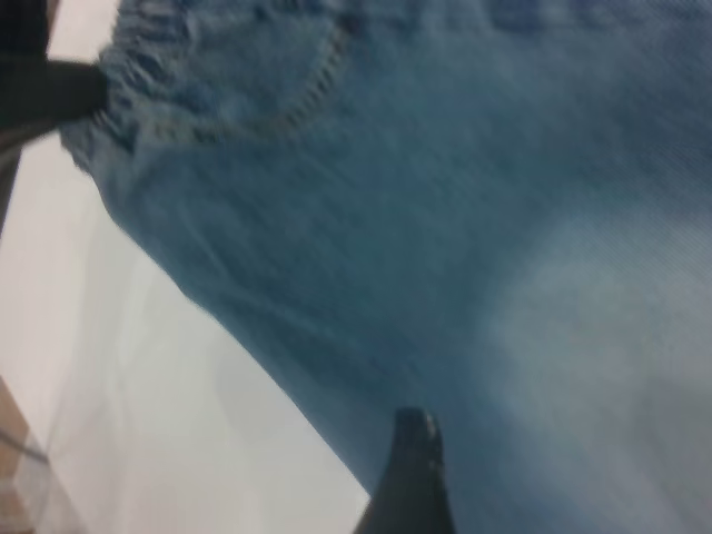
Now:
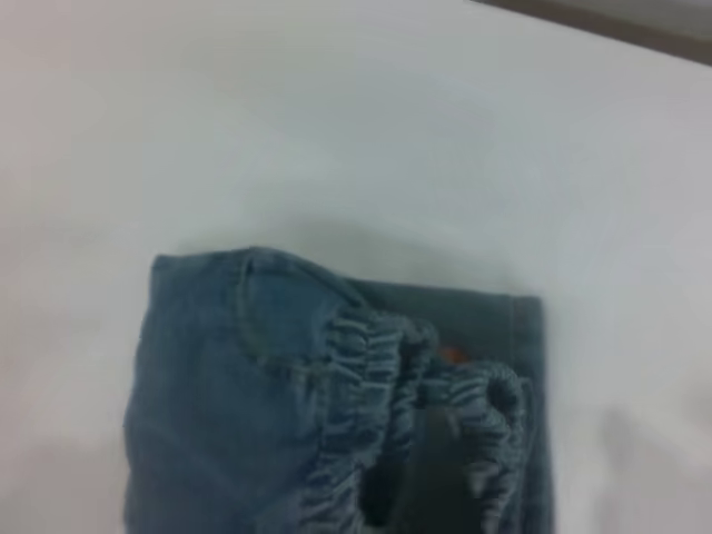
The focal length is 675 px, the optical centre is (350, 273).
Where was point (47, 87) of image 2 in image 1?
out of view
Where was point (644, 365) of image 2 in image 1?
out of view
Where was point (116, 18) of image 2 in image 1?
out of view
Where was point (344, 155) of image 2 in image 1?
out of view
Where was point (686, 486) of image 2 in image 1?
out of view
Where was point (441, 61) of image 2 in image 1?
out of view
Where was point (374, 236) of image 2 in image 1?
out of view
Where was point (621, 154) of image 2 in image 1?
out of view
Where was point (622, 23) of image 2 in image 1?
out of view
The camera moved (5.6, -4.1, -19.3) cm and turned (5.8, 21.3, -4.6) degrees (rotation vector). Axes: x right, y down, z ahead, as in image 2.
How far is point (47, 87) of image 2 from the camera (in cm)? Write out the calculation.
Match in image 1: out of view, so can't triangulate
Estimated depth ≈ 60.5 cm
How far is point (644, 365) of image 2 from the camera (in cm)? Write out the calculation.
Match in image 1: out of view, so can't triangulate
Estimated depth ≈ 37.1 cm
